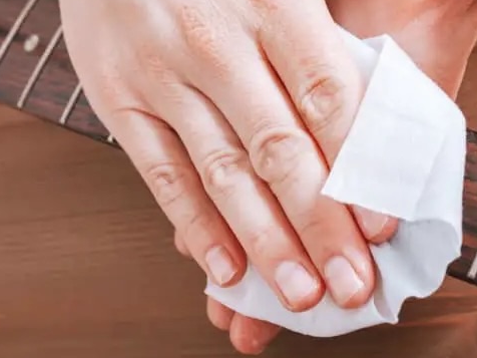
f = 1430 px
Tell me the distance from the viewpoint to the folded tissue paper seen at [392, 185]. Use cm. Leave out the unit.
37.4
